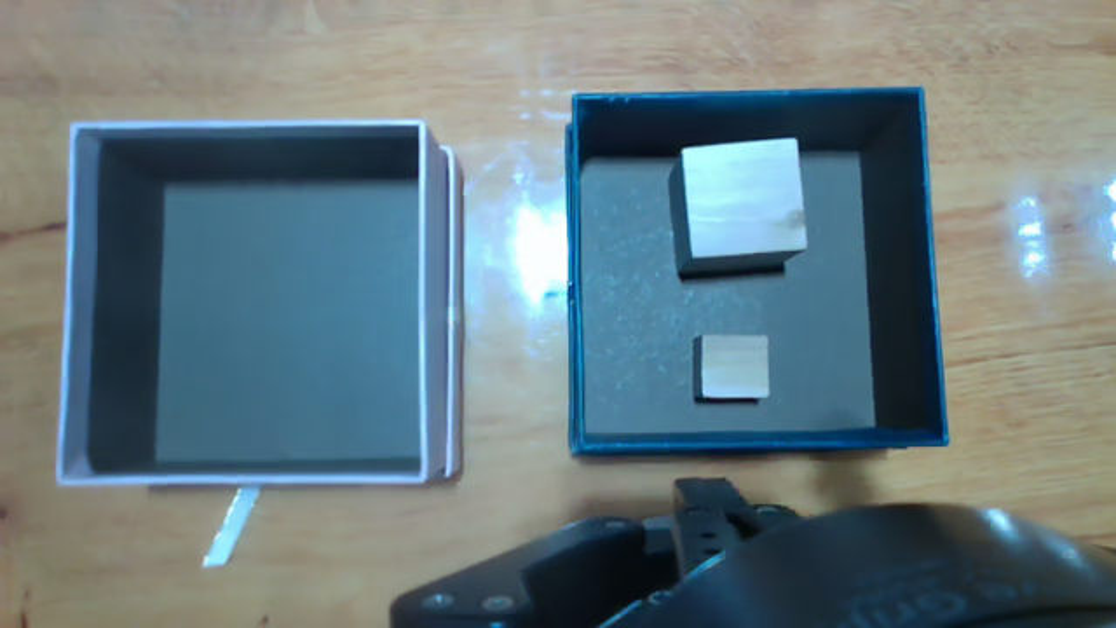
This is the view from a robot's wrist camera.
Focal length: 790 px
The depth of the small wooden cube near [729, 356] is 35.6 centimetres.
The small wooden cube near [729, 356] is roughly 3.3 centimetres across.
